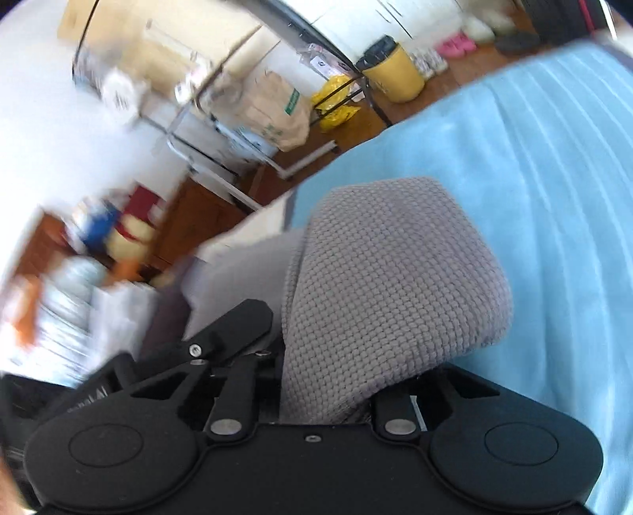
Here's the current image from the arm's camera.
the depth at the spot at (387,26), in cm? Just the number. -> 104.4
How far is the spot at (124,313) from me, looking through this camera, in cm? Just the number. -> 35.1
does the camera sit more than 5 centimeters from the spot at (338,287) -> yes
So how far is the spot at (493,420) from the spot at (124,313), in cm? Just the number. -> 42.7
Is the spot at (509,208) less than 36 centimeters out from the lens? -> yes
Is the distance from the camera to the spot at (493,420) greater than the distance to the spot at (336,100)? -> no
